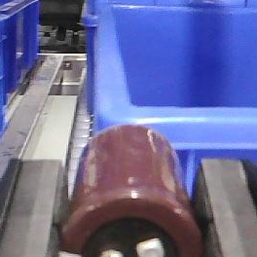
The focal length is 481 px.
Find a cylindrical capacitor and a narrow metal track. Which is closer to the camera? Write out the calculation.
Cylindrical capacitor: pixel (130, 181), depth ≈ 9.6 cm
Narrow metal track: pixel (34, 105), depth ≈ 75.5 cm
Compare the depths: 9.6 < 75.5
Closer to the camera: cylindrical capacitor
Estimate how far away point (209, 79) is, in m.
0.695
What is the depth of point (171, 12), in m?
0.675
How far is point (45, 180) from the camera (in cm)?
10.2
